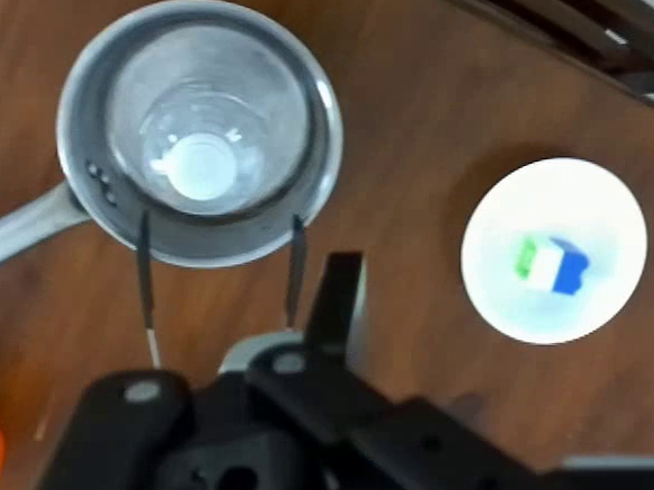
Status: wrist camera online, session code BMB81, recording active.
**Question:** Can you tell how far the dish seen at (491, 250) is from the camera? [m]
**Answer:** 0.597 m.

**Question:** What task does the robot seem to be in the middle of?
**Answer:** The gripper seems to be reaching toward or handling the metal pot.

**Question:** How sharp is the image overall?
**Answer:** Somewhat soft and blurry

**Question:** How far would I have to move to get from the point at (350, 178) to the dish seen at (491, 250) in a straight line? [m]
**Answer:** 0.118 m.

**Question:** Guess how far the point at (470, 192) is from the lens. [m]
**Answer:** 0.597 m.

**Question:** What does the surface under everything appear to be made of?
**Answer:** Brown wood or wood-look material

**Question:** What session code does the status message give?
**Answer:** The session code is BMB81.

